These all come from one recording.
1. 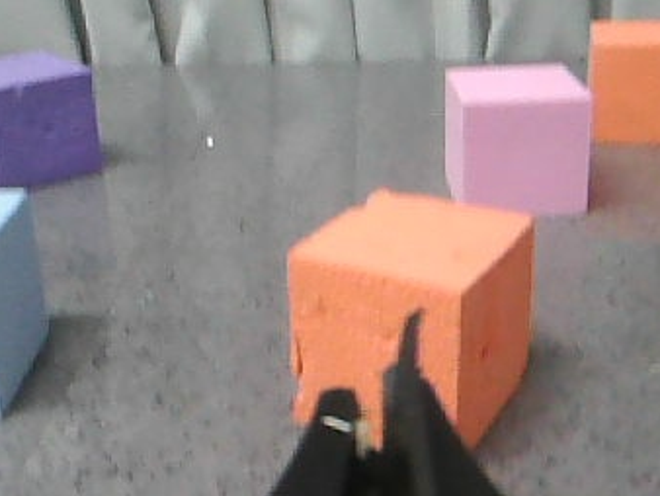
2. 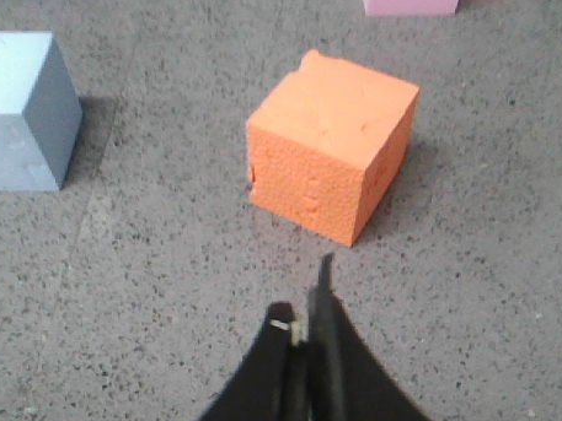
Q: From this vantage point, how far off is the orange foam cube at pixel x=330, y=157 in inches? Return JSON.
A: {"estimate_in": 10.1}
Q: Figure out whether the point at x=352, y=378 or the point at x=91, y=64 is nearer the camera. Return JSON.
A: {"estimate": "point at x=352, y=378"}
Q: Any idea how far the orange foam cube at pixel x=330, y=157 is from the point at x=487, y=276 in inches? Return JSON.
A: {"estimate_in": 3.9}
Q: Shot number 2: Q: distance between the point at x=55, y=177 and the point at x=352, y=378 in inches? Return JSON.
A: {"estimate_in": 10.5}
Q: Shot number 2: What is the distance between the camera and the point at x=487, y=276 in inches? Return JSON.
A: {"estimate_in": 11.3}
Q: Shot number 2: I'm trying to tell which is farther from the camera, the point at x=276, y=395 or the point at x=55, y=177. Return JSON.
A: {"estimate": "point at x=55, y=177"}
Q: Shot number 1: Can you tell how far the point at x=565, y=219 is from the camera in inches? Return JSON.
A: {"estimate_in": 18.3}
